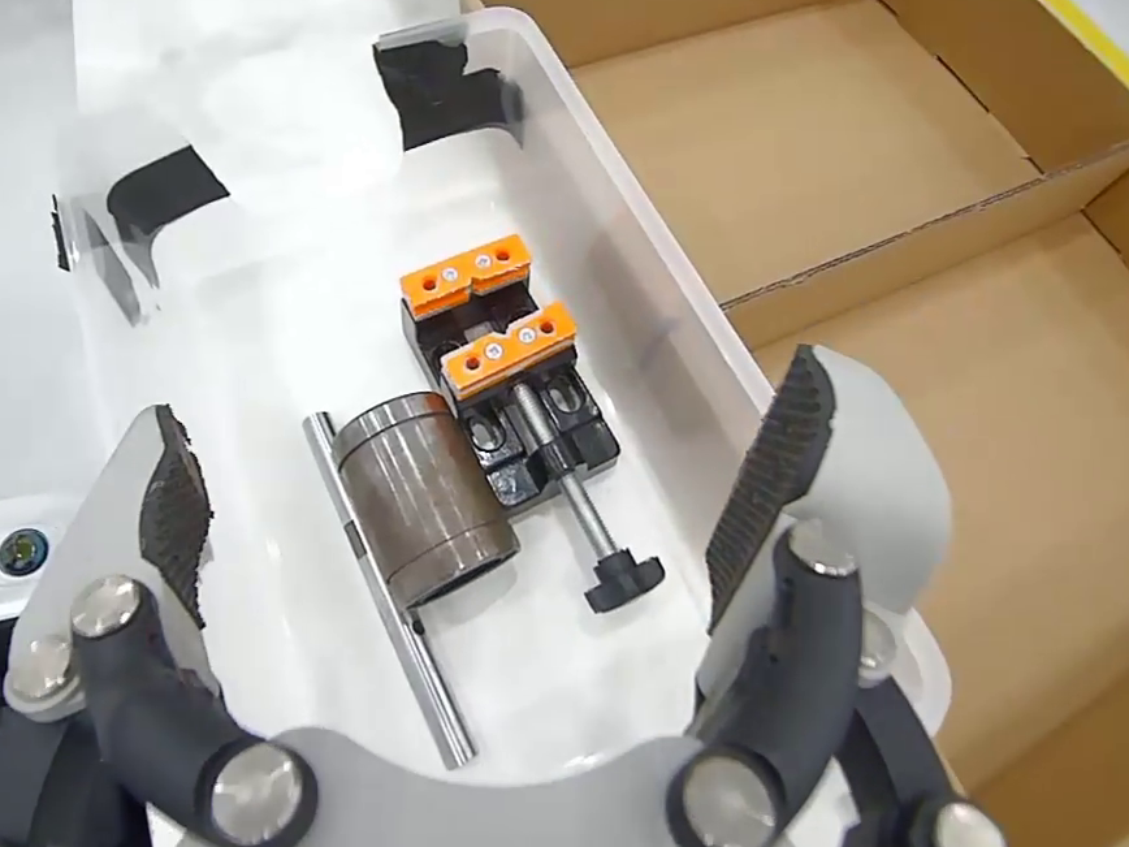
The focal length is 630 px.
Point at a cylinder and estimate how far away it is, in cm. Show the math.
Location: (429, 513)
Edges: (375, 408), (462, 582)
Span in pixels = √((462 - 375)² + (582 - 408)²) = 195 px
Physical span ≈ 7.2 cm
Depth = focal length · physical span / span in pixels = 630 · 7.2 / 195 = 23.3 cm
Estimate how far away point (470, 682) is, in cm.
24.8
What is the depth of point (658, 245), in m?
0.23
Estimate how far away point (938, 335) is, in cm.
31.8
